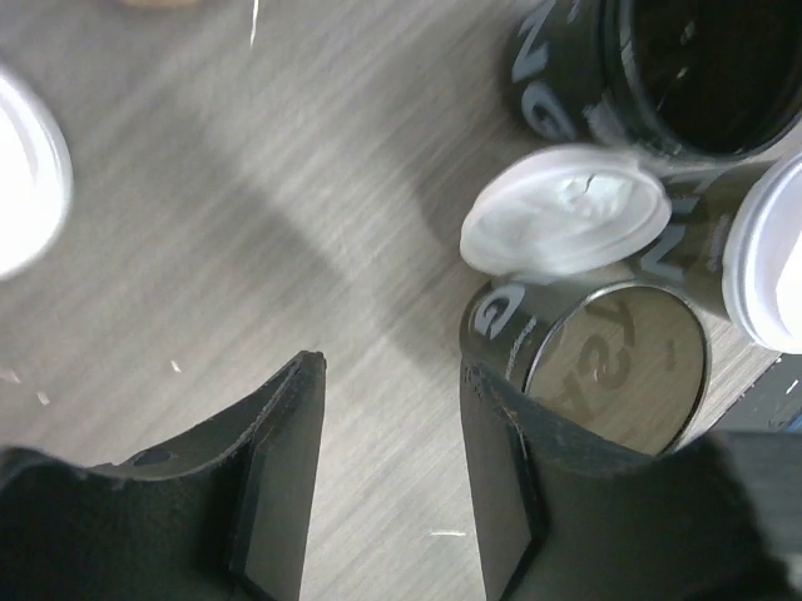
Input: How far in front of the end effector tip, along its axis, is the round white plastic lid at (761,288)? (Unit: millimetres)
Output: 44
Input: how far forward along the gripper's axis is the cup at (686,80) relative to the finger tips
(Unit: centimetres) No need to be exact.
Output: 12
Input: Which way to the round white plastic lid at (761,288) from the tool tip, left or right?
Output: right
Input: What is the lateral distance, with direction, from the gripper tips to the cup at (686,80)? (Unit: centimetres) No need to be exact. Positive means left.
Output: -12
